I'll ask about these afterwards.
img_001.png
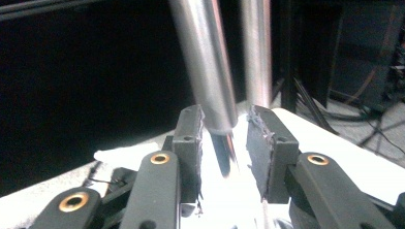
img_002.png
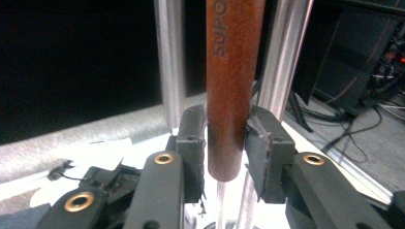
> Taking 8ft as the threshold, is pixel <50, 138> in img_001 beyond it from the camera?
no
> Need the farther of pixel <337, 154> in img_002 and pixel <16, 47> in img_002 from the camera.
pixel <337, 154> in img_002
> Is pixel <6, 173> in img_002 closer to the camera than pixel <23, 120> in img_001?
no
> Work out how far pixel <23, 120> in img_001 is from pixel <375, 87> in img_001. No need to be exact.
roughly 6ft
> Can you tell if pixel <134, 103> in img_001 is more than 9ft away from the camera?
no
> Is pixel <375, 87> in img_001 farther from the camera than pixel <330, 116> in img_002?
no
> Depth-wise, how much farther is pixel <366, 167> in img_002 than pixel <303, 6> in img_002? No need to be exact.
roughly 4ft
